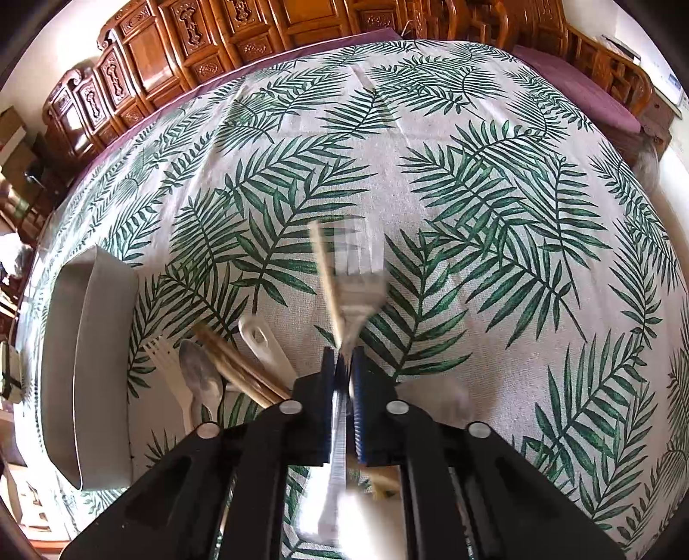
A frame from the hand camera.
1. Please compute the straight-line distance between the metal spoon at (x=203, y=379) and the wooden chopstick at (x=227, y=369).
Somewhere around 2.5 cm.
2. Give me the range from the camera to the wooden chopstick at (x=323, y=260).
Close to 16.2 cm.
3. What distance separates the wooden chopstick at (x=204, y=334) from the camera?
Depth: 15.4 cm.
